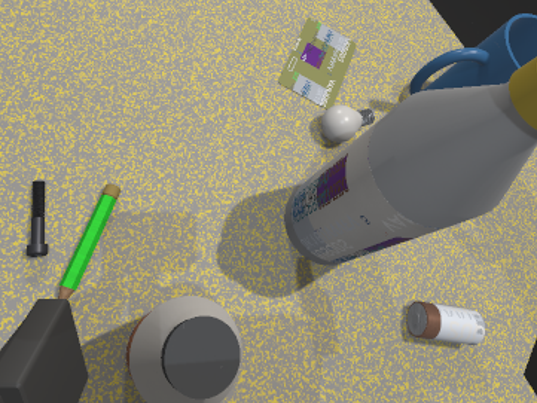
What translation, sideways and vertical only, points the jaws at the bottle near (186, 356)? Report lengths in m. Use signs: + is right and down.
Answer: -0.039, +0.061
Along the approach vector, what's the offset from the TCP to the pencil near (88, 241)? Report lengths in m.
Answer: 0.161
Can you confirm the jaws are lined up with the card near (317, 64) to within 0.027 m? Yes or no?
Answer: no
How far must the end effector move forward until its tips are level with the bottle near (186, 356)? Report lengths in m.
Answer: 0.048
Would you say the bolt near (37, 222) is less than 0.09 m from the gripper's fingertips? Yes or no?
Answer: no
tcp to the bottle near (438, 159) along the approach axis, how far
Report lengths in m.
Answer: 0.103
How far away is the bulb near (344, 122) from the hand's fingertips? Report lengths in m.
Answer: 0.270
